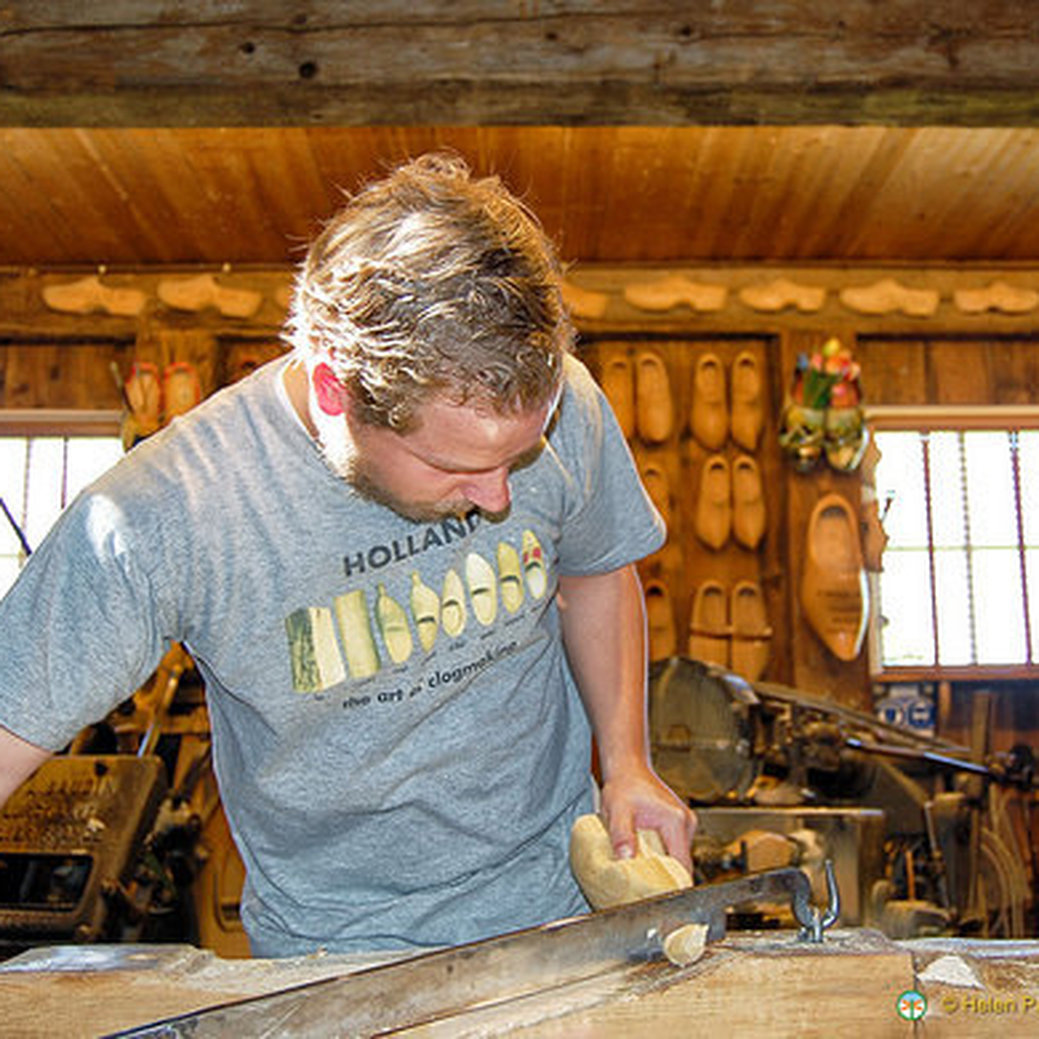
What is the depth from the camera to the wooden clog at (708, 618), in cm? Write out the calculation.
Edges: (712, 579), (707, 663)
Physical span parallel to the image plane ≈ 33.7 cm
Span in the image = √((712 − 707)² + (663 − 579)²) = 84 px
Focal length ≈ 1350 px
Depth = focal length × physical span ÷ span in the image = 1350 × 33.7 ÷ 84 = 541.6 cm
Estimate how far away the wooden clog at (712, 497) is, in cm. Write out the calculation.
Edges: (716, 454), (710, 550)
Physical span parallel to the image plane ≈ 39.1 cm
Span in the image = √((716 − 710)² + (550 − 454)²) = 96 px
Depth = focal length × physical span ÷ span in the image = 1350 × 39.1 ÷ 96 = 549.8 cm
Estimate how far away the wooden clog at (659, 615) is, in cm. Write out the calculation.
Edges: (657, 580), (664, 658)
Physical span parallel to the image plane ≈ 31.5 cm
Span in the image = √((664 − 657)² + (658 − 580)²) = 78 px
Depth = focal length × physical span ÷ span in the image = 1350 × 31.5 ÷ 78 = 545.2 cm
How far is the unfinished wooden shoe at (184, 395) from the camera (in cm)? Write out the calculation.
Edges: (174, 362), (173, 419)
Physical span parallel to the image plane ≈ 22.7 cm
Span in the image = √((174 − 173)² + (419 − 362)²) = 57 px
Depth = focal length × physical span ÷ span in the image = 1350 × 22.7 ÷ 57 = 537.6 cm
